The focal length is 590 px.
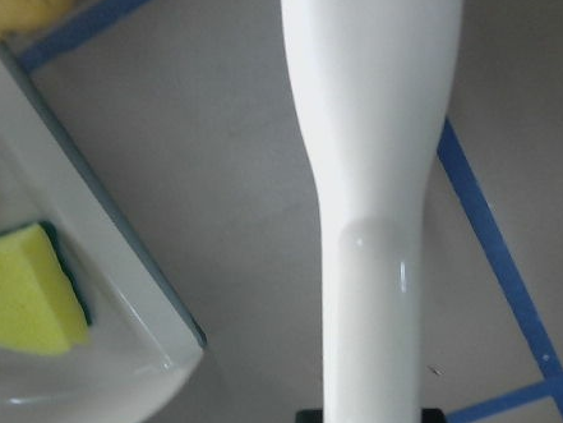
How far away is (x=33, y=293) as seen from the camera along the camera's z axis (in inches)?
10.68

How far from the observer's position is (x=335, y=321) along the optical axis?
0.132m

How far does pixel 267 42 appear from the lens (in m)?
0.234

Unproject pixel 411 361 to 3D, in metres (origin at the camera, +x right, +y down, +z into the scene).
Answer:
(0.029, 0.034, 0.130)

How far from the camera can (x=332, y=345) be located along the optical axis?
133mm

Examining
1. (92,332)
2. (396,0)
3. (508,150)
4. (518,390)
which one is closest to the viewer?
(396,0)

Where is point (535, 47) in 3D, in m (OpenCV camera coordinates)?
(0.096, -0.062, 0.217)

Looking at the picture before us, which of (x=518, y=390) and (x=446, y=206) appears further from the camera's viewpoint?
(x=518, y=390)

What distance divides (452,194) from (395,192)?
12.7 centimetres

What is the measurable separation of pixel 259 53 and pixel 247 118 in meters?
0.027

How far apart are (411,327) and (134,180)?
0.172 m

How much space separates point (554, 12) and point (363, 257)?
14.4 centimetres

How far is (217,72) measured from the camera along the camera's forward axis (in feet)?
0.795

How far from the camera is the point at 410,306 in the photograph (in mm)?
129

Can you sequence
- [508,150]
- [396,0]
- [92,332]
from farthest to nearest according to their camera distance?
[92,332] > [508,150] > [396,0]

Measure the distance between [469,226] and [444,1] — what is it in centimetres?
14.2

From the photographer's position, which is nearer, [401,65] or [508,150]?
[401,65]

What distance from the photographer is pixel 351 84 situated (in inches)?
4.94

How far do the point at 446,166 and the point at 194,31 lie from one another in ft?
0.376

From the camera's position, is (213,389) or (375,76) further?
(213,389)

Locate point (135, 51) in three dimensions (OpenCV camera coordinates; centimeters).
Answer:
(-5.8, -6.4, 24.4)

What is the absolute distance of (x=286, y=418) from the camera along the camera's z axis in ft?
1.002

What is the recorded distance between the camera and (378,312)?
12.7cm
